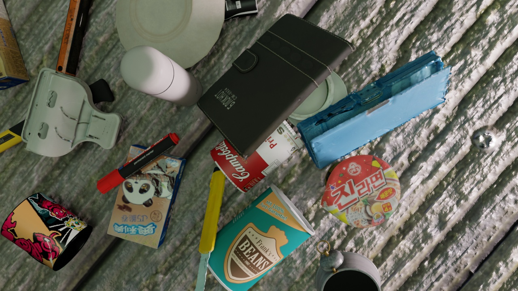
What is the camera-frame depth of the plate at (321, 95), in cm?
59.3
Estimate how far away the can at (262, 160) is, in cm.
56.9
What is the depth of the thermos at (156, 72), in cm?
50.0
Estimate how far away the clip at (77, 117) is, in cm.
56.0
